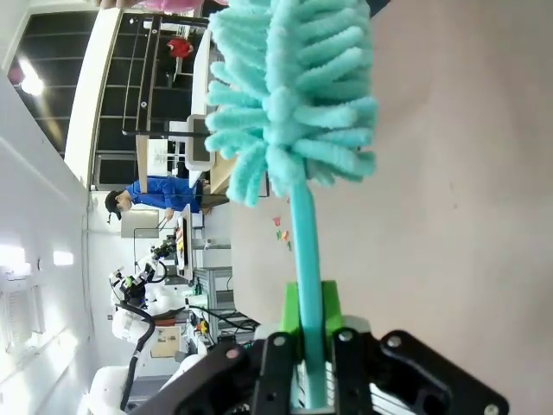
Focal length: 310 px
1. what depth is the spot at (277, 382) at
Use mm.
roughly 86 millimetres
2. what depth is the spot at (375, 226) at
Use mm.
roughly 459 millimetres
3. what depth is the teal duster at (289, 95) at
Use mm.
roughly 110 millimetres
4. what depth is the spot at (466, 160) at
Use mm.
roughly 306 millimetres
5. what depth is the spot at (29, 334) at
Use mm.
roughly 2357 millimetres
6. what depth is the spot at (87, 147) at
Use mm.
roughly 4794 millimetres
